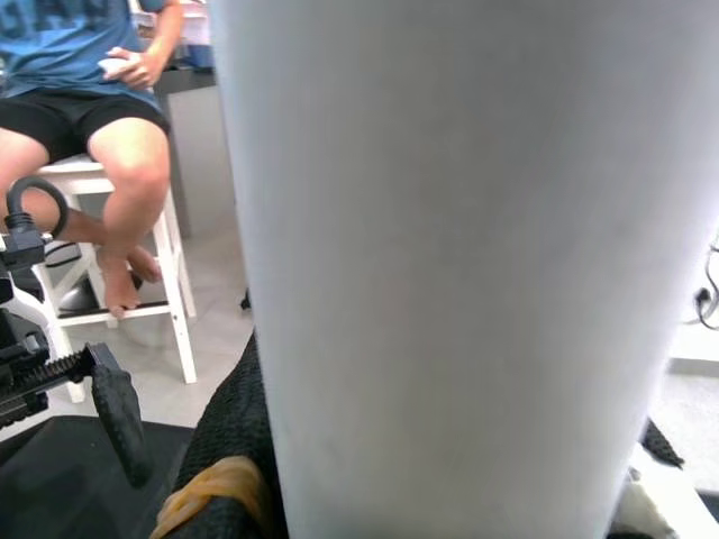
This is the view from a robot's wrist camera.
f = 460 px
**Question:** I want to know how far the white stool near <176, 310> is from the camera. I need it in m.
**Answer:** 1.11 m.

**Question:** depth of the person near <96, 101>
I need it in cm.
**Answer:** I'd say 94 cm.

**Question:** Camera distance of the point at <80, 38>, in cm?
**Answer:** Depth: 92 cm.

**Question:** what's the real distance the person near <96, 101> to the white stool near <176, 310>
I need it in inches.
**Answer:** It comes to 19 in.

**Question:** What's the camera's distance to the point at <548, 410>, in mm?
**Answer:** Approximately 52 mm.

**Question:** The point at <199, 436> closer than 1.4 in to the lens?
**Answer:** No.

